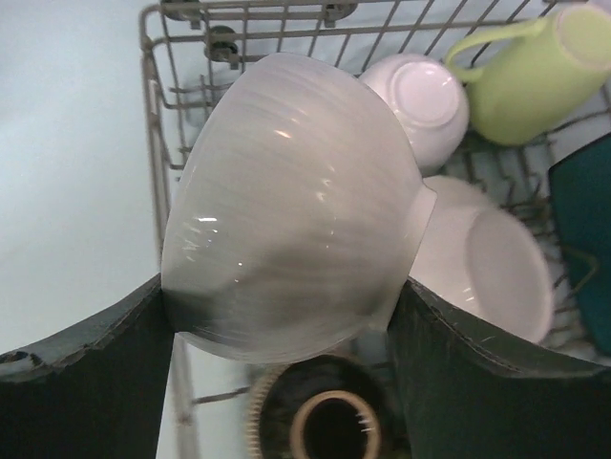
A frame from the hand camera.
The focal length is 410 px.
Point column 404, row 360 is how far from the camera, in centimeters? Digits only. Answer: 12.4
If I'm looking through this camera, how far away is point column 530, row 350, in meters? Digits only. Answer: 0.079
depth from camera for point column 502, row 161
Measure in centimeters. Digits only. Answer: 40.3
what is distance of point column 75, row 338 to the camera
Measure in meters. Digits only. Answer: 0.084
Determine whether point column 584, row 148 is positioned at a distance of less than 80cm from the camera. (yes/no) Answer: Yes.
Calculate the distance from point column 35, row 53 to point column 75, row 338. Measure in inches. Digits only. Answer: 14.7
